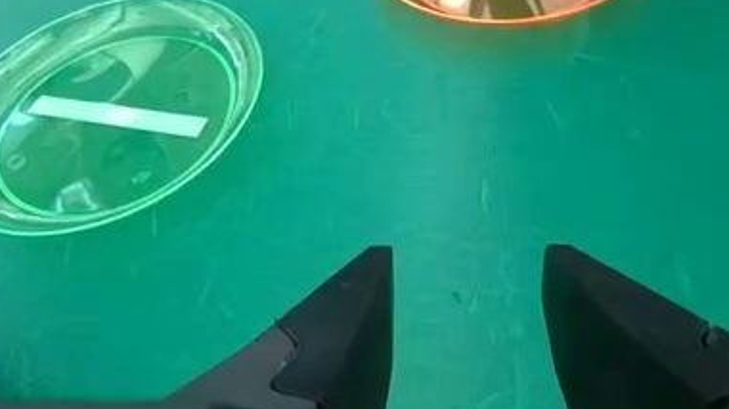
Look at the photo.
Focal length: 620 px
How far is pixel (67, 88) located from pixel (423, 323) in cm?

22.5 cm.

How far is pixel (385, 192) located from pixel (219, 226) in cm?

6.9 cm.

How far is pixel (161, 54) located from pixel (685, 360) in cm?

31.4 cm.

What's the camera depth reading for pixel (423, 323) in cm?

21.6 cm.

